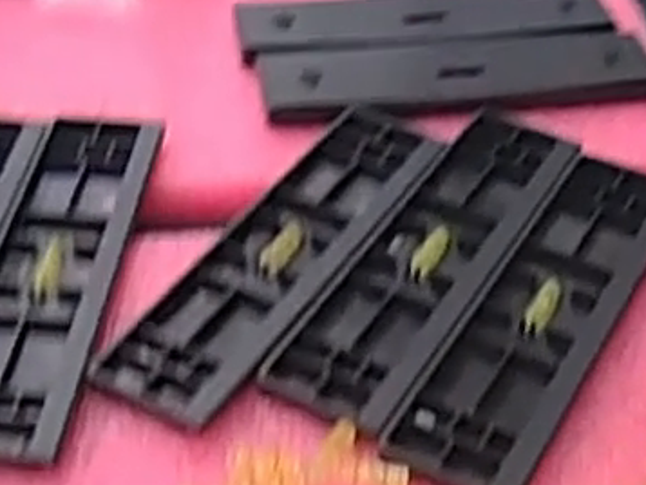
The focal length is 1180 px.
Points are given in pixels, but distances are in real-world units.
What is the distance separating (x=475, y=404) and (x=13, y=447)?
0.133 metres

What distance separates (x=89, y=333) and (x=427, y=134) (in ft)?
0.501

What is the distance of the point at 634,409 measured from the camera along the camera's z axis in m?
0.350

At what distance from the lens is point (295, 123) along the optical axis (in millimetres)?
453

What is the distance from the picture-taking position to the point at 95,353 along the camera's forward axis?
358 mm

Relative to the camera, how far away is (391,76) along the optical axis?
46.7cm

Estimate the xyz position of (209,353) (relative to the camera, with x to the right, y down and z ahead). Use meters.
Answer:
(-0.035, 0.034, 0.359)

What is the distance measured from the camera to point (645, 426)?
1.133 ft

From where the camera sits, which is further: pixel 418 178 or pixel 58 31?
pixel 58 31

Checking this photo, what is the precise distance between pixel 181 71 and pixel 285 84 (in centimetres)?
4.3

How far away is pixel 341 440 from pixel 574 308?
0.092m

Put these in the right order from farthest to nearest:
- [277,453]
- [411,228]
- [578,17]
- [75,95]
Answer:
[578,17] → [75,95] → [411,228] → [277,453]

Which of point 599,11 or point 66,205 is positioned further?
point 599,11

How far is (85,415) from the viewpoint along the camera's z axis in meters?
0.340

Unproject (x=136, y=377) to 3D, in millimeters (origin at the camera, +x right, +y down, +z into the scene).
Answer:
(-56, 40, 351)

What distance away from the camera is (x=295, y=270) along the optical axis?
0.388 meters

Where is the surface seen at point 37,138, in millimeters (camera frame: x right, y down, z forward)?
(-105, -38, 437)

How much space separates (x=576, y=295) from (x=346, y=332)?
0.076 metres

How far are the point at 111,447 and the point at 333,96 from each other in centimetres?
18.0

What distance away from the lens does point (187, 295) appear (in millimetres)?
378

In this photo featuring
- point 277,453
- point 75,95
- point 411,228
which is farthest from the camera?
point 75,95

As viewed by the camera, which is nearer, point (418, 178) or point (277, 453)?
point (277, 453)

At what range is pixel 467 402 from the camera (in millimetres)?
344
